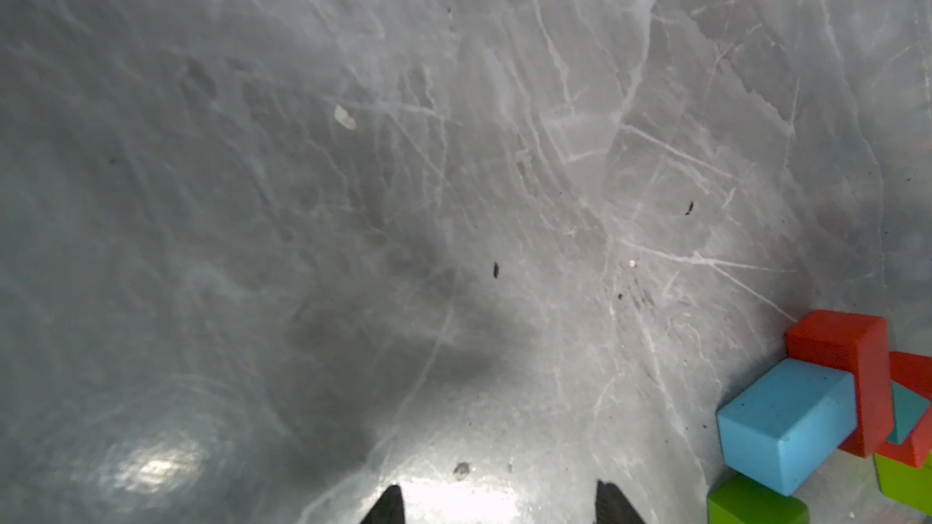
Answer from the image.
So how long's the light blue block @ (786, 423) (cm)?
Answer:
Around 6.4 cm.
distance camera the light blue block @ (786, 423)
Use cm.
Answer:
Around 15.4 cm.
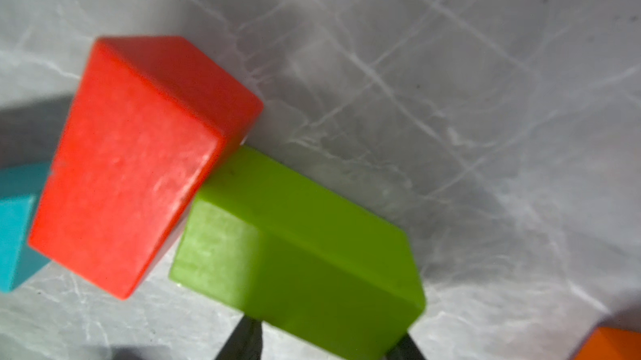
So how long's the green block @ (286, 252) (cm)?
Answer:
Around 6.1 cm.
distance camera the green block @ (286, 252)
Use cm.
Answer:
Around 6.6 cm.
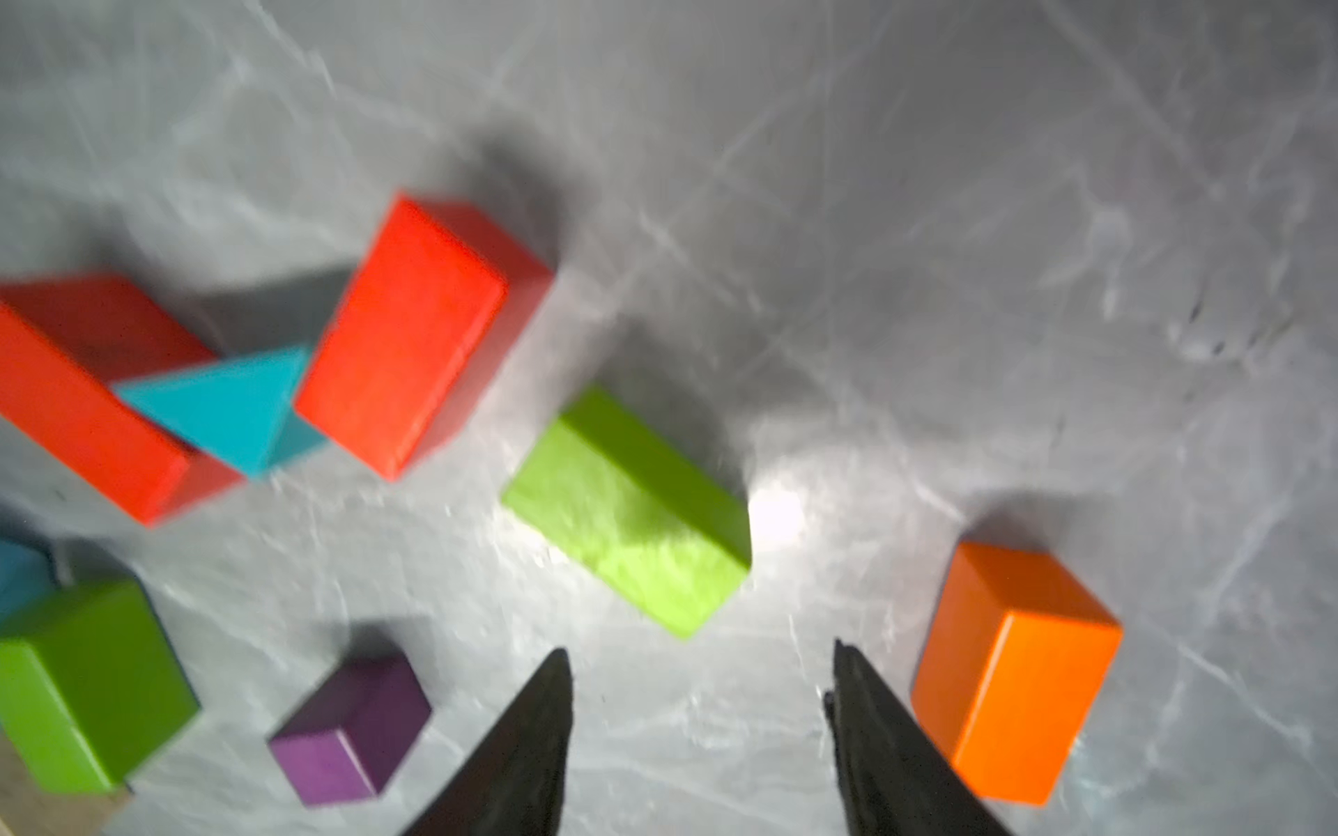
distance camera the teal triangle @ (225, 405)
Use cm.
Answer:
Around 11.8 cm.
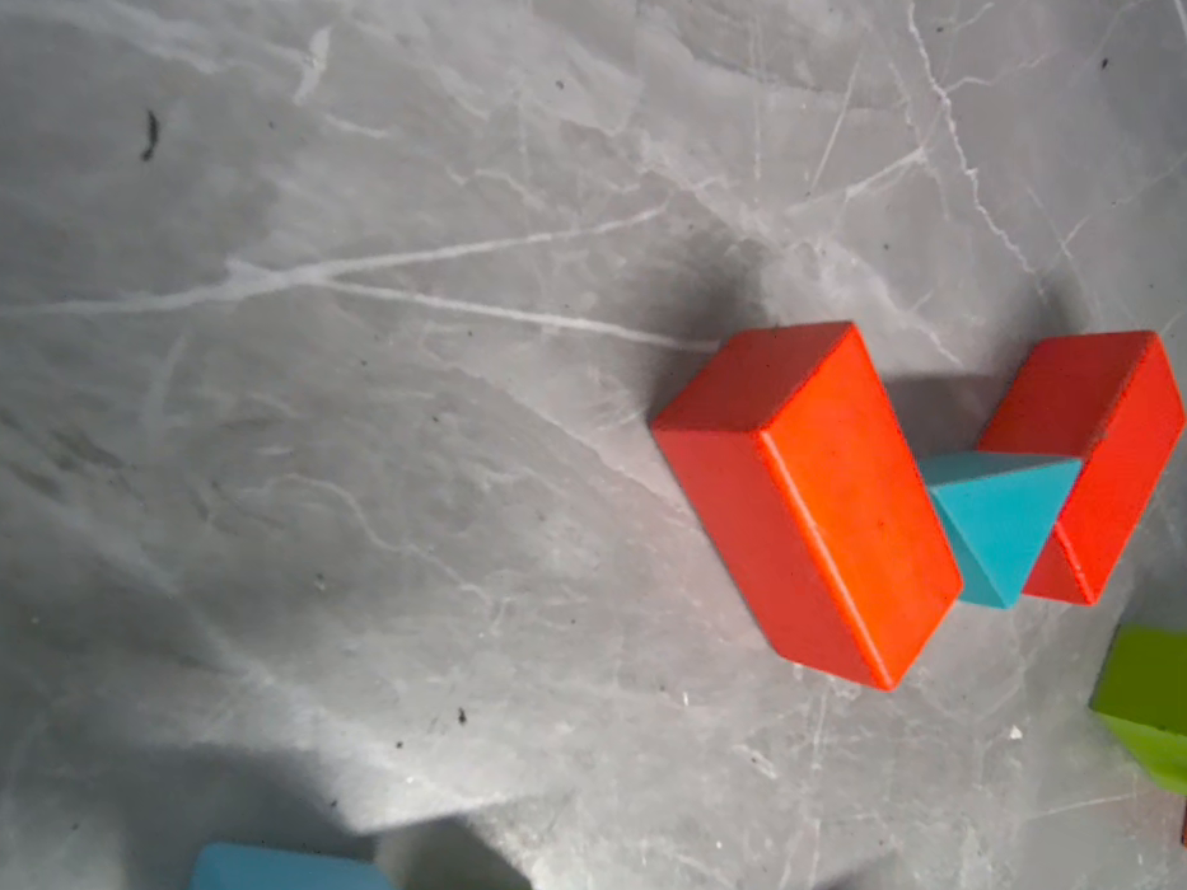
distance camera the small red block @ (780, 436)
Use cm.
Answer:
Around 14.0 cm.
